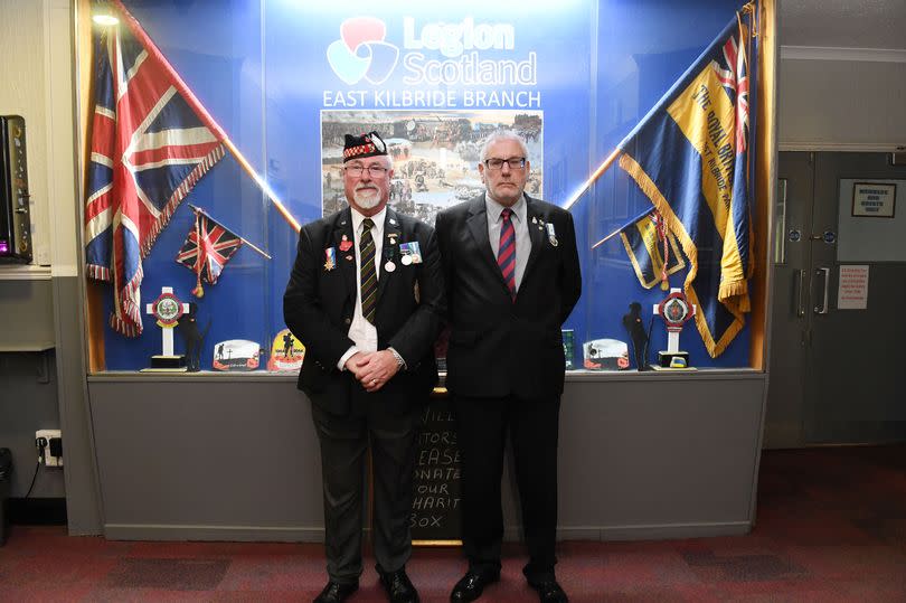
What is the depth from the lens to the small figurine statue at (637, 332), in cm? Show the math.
Edges: (629, 304), (644, 370)
True size across the view ~ 31.9 cm
Apparent size = sqrt((644 - 629)**2 + (370 - 304)**2) = 68 px
Focal length ~ 620 px
Depth = focal length * true size / apparent size = 620 * 31.9 / 68 = 290.9 cm
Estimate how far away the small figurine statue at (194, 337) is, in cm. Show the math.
Edges: (197, 306), (184, 363)
True size across the view ~ 26.8 cm
Apparent size = sqrt((197 - 184)**2 + (363 - 306)**2) = 58 px
Depth = focal length * true size / apparent size = 620 * 26.8 / 58 = 286.5 cm
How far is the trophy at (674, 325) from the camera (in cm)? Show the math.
Edges: (673, 287), (673, 369)
True size across the view ~ 38.5 cm
Apparent size = 369 - 287 = 82 px
Depth = focal length * true size / apparent size = 620 * 38.5 / 82 = 291.1 cm
